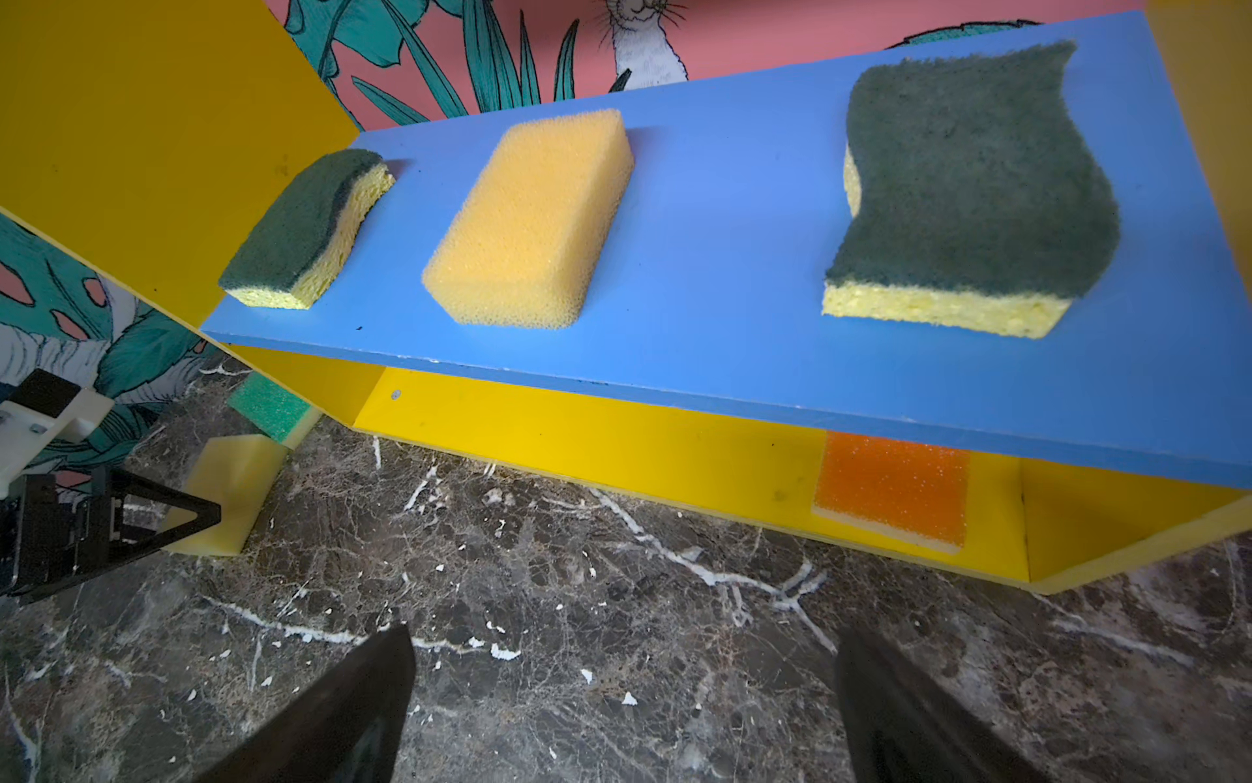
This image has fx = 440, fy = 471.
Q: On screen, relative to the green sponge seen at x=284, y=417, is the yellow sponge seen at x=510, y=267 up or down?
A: Up.
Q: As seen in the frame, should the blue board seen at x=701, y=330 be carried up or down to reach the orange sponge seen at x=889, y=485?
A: Down.
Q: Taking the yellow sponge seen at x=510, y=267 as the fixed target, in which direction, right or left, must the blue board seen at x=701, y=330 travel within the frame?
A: Left.
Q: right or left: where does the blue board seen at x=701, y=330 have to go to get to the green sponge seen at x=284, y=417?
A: Left.
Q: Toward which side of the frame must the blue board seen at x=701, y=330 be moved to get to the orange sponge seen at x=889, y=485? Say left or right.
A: Right.
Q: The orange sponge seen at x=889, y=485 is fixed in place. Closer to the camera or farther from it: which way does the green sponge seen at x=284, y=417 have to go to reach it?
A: Closer.
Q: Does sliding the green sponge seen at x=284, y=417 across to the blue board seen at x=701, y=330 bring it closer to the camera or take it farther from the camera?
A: Closer.
